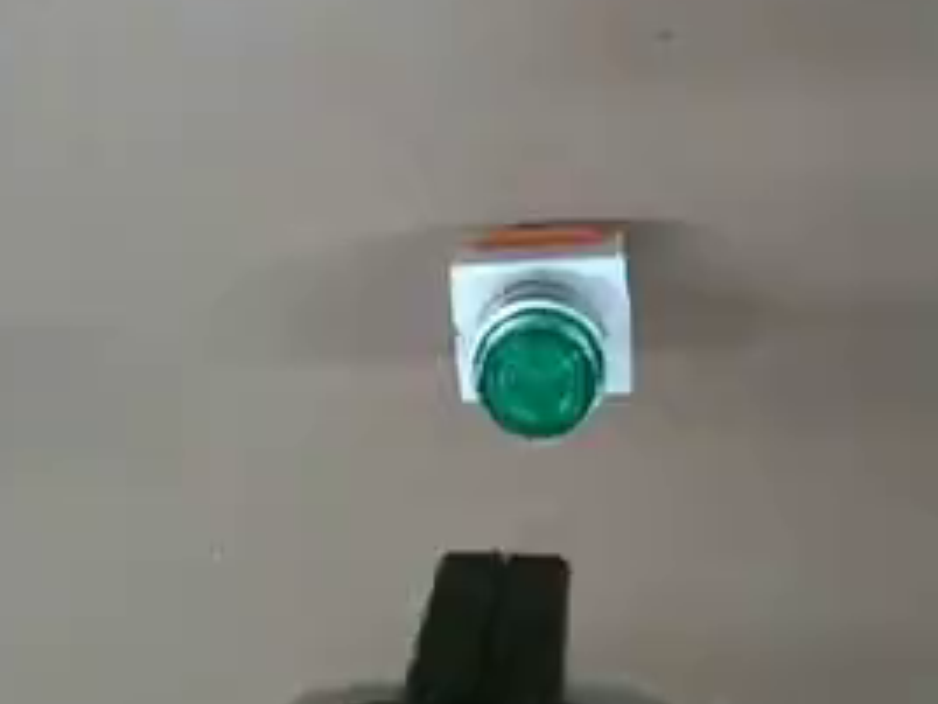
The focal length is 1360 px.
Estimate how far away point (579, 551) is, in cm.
33.7
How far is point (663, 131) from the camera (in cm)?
31.7
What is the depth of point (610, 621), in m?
0.340
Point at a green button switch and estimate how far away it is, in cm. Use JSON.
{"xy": [540, 376], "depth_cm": 26.0}
